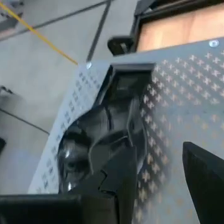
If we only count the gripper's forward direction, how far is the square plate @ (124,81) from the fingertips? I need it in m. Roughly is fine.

0.14 meters

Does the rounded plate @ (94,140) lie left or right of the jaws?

left

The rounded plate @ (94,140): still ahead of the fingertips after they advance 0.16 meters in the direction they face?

no

